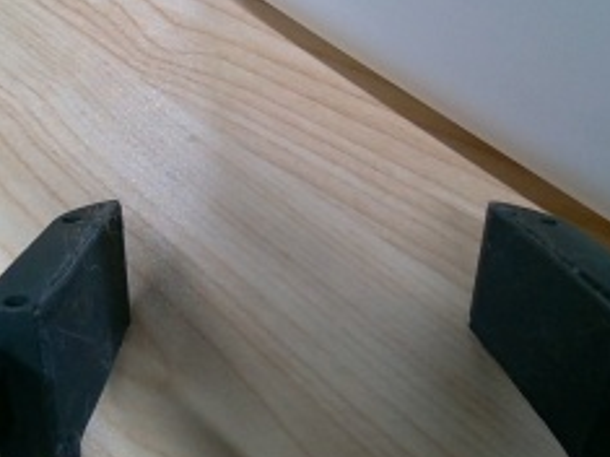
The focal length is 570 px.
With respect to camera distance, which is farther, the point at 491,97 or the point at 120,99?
the point at 120,99

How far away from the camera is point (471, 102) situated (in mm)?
109

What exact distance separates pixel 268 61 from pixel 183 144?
0.102ft

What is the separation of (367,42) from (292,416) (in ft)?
0.242

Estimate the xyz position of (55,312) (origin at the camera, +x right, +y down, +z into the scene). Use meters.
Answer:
(-0.030, 0.010, 0.065)

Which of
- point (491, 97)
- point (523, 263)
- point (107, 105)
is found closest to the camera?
point (523, 263)

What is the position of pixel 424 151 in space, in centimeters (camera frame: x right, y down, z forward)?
(2.6, -1.7, 12.6)

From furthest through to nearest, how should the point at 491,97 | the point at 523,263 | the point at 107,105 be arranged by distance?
1. the point at 107,105
2. the point at 491,97
3. the point at 523,263

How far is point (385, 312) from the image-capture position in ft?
0.353

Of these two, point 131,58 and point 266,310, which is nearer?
point 266,310

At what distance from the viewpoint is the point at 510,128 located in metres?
0.107

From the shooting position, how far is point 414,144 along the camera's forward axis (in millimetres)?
127

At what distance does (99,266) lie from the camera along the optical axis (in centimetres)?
8.0

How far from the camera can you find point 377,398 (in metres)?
0.100

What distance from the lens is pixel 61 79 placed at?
5.03 inches

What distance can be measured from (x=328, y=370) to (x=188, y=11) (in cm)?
9.6

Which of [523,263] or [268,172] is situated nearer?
[523,263]

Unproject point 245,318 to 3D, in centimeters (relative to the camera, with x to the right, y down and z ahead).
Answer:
(-1.1, 1.7, 10.5)

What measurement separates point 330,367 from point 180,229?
40 mm

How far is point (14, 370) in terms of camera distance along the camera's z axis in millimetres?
63

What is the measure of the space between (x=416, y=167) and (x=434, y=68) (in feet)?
0.074

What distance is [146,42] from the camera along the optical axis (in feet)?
0.444
